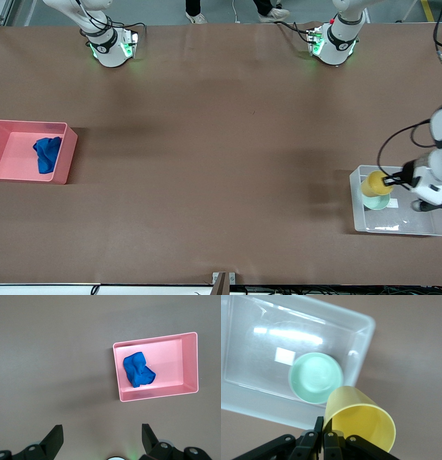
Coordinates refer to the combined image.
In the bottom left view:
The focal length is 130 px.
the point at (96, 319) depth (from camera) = 58.0 cm
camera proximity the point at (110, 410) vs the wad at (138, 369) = the wad at (138, 369)
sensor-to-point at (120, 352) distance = 61.0 cm
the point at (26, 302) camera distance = 57.4 cm
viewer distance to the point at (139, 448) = 69.5 cm
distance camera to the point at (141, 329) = 58.4 cm
